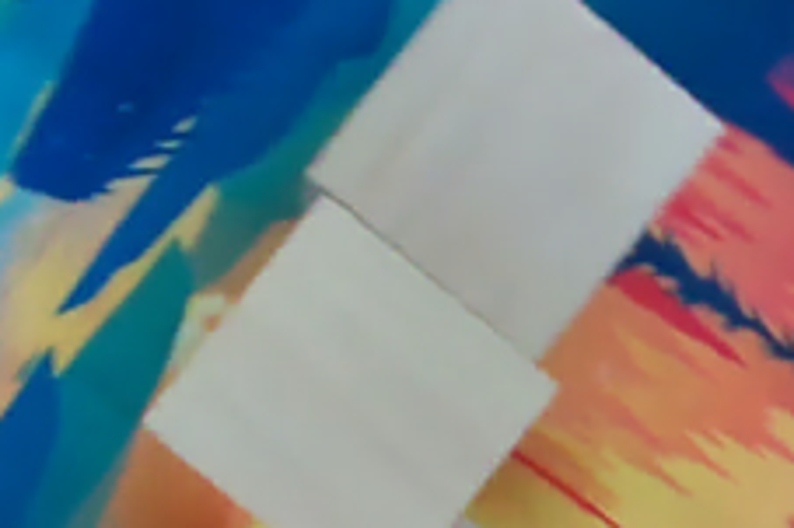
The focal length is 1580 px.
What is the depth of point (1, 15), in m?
0.36
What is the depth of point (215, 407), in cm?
31.1
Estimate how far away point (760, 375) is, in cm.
37.8
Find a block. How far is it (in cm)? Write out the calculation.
Position in the image: (519, 141)
Edge pixels: (421, 265), (610, 31)
Apparent size = sqrt((610 - 421)**2 + (265 - 31)**2) = 301 px
Actual size ~ 5.9 cm
Distance = focal length * actual size / apparent size = 1580 * 5.9 / 301 = 31.0 cm
